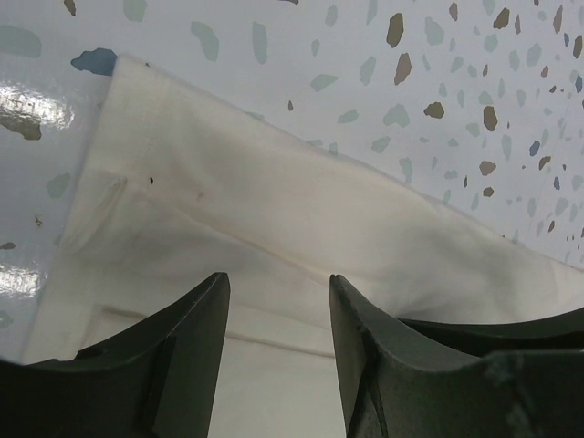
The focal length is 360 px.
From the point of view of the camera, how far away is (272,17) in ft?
0.587

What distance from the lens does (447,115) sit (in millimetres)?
250

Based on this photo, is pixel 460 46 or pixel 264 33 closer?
pixel 264 33

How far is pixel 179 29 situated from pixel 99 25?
0.106 ft

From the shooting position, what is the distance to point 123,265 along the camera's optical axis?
0.552 feet

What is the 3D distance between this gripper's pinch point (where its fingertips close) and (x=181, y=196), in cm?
6.6

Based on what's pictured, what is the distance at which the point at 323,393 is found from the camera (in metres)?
0.244

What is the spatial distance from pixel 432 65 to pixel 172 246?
0.200 metres

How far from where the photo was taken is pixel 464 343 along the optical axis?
228 millimetres

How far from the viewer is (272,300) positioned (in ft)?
0.689

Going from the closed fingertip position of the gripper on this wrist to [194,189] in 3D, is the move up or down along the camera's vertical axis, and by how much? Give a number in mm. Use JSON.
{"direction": "up", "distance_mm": 41}

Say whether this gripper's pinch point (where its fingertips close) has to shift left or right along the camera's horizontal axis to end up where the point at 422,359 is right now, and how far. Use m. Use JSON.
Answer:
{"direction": "right", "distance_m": 0.031}

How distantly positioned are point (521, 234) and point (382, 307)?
0.169 m

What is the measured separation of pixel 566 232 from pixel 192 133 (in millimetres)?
384

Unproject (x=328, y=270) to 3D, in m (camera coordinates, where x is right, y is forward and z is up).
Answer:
(0.019, 0.224, -0.031)

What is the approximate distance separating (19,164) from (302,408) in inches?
8.31

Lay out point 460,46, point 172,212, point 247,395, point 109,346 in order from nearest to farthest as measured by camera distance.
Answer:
point 109,346 < point 172,212 < point 247,395 < point 460,46

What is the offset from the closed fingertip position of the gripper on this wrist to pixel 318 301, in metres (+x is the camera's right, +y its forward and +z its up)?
(0.021, 0.077, -0.026)

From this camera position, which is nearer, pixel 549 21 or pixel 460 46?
pixel 460 46

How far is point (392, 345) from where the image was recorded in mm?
77

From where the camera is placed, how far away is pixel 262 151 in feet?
0.622

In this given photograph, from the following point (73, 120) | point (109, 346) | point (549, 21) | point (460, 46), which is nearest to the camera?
point (109, 346)

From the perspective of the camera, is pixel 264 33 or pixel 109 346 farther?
pixel 264 33

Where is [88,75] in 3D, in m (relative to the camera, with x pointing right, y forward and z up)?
(-0.087, 0.147, 0.061)

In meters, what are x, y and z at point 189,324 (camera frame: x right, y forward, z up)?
(-0.028, 0.091, -0.026)

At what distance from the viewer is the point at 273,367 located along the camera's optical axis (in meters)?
0.220

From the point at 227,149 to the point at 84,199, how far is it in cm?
6.9
